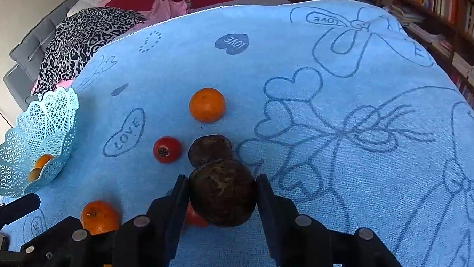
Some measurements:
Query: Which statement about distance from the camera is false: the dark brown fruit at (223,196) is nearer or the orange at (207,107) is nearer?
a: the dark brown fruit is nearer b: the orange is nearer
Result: b
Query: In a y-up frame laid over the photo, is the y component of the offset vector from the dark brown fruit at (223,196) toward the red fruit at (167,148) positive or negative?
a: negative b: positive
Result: b
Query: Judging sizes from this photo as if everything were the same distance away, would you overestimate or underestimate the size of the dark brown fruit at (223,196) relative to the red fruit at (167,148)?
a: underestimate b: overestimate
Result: b
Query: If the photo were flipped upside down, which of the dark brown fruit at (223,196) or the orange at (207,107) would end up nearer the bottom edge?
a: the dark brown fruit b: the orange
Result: b
